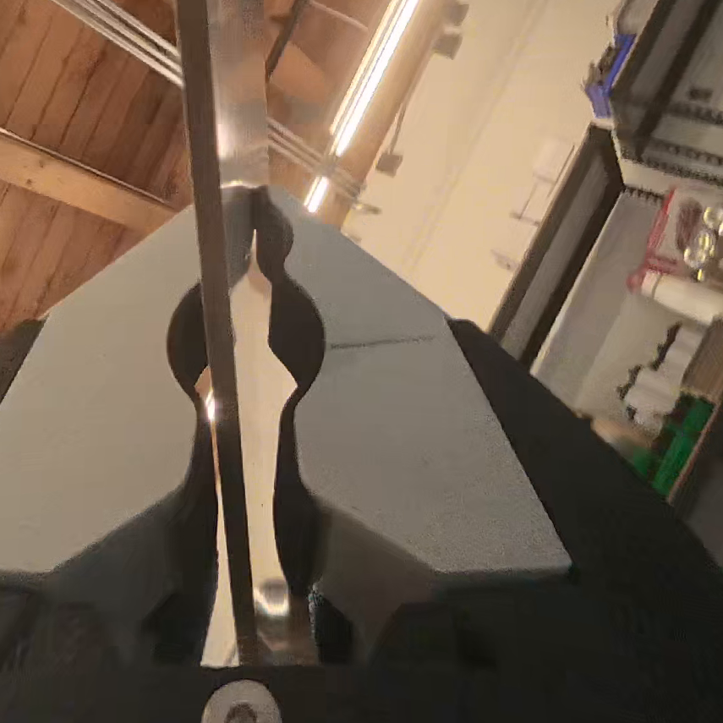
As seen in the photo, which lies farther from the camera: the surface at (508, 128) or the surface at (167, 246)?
the surface at (508, 128)
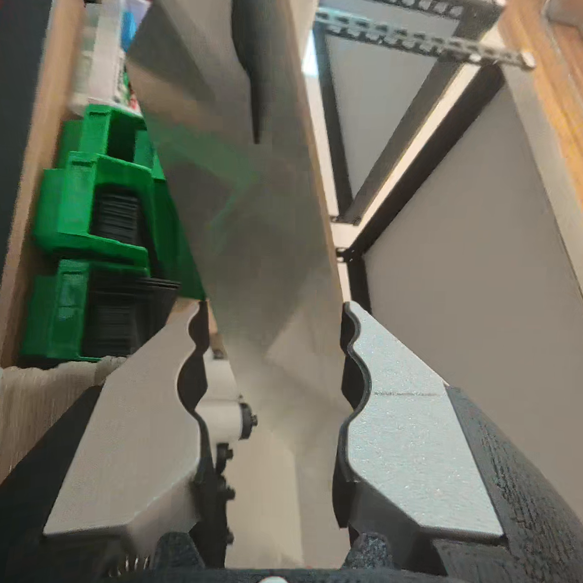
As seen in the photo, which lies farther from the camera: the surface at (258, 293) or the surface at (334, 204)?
the surface at (334, 204)
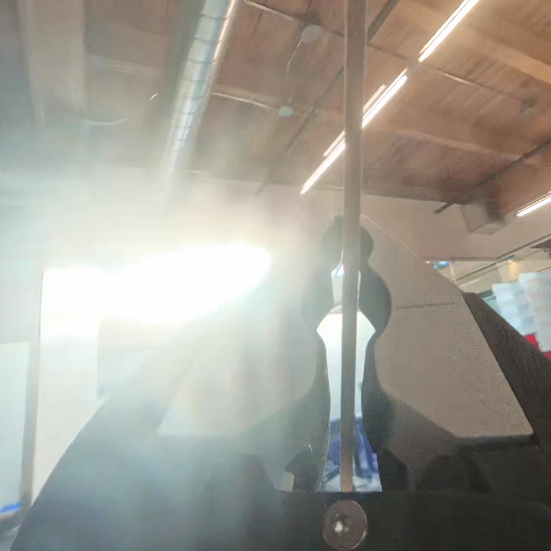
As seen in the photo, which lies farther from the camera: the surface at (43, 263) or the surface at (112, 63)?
the surface at (43, 263)
